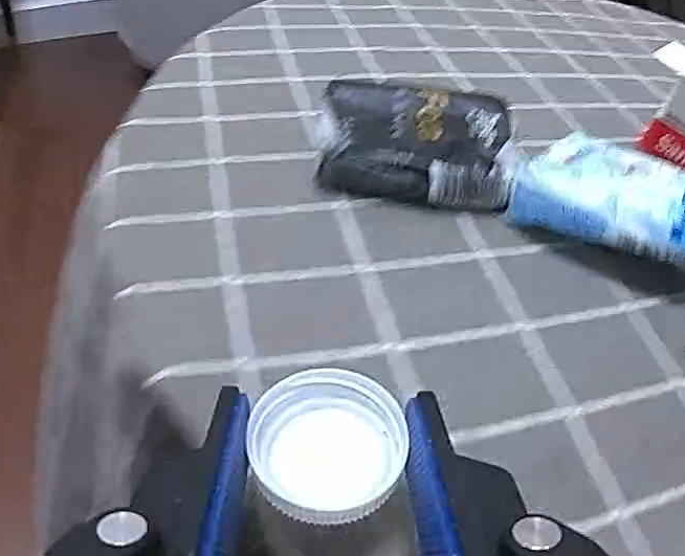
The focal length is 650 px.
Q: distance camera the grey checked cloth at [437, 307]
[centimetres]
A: I'd say 19.0 cm.
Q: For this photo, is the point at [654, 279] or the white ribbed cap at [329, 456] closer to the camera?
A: Closer: the white ribbed cap at [329, 456]
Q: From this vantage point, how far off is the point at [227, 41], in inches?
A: Roughly 12.5 in.
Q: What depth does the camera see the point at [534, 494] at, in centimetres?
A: 14.5 cm or so.
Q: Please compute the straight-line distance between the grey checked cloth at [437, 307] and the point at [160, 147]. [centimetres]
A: It comes to 12.6 cm.
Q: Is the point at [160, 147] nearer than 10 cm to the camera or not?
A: No.
